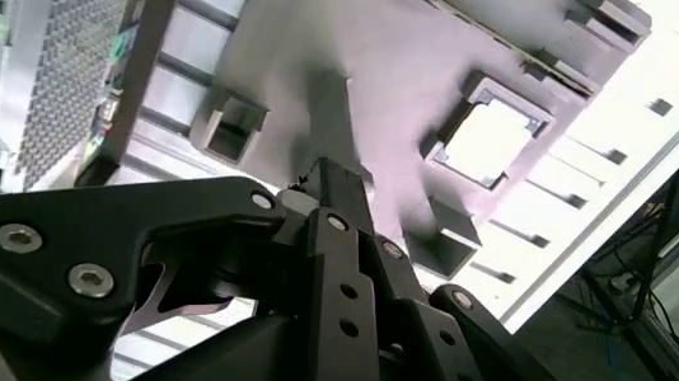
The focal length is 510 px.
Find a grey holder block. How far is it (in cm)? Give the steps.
Location: (443, 252)
Edge pixels: (424, 267), (462, 213)
Size in the image = sqrt((462 - 424)^2 + (267 - 213)^2) = 66 px
True size: about 4.7 cm
Depth = focal length * true size / size in the image = 510 * 4.7 / 66 = 36.3 cm
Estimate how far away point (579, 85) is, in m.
0.288
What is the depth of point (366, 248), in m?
0.130
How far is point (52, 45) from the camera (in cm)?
18.2
